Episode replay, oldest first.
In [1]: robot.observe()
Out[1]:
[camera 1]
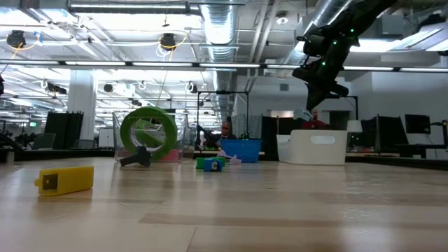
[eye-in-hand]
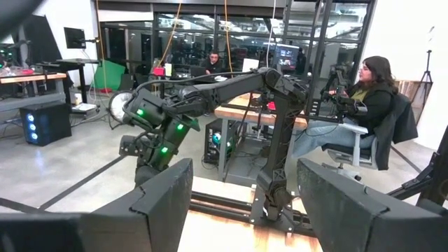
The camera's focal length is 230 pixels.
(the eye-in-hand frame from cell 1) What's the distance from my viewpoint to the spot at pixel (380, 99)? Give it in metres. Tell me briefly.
About 1.81 meters from the camera.
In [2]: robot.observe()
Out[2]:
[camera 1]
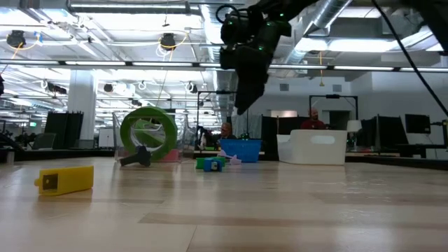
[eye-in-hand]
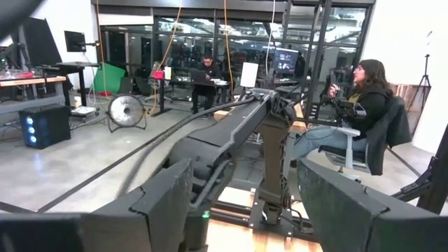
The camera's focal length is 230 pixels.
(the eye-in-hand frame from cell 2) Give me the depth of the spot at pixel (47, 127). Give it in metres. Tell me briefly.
Somewhere near 2.94 meters.
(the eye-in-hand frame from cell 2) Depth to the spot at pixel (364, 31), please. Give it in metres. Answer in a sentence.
The spot at pixel (364, 31) sits about 3.93 meters away.
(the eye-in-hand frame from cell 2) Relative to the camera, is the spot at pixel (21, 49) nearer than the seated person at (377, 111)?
no
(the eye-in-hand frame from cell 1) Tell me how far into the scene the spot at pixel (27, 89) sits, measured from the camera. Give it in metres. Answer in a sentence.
I'd estimate 3.16 meters.
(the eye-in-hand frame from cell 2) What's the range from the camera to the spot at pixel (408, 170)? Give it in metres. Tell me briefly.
3.17 meters.
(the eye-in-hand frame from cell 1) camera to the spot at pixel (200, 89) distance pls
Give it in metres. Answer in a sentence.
I'd say 0.47 meters.
